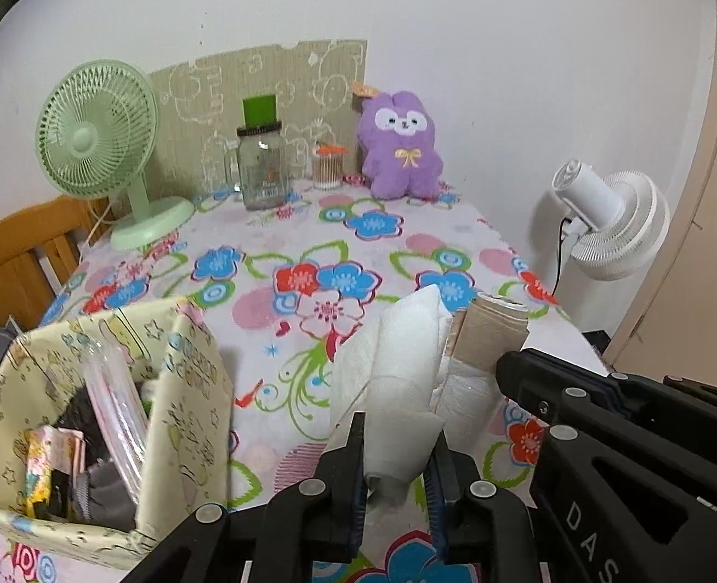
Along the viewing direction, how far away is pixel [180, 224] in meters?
0.516 m

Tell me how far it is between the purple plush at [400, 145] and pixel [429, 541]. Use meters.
0.533 m

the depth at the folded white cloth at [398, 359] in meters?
0.107 m

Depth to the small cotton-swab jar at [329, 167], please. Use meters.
0.570 m

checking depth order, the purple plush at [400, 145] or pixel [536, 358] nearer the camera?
pixel [536, 358]

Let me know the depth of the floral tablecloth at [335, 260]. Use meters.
0.400 m

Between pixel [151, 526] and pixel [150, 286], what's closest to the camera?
pixel [151, 526]

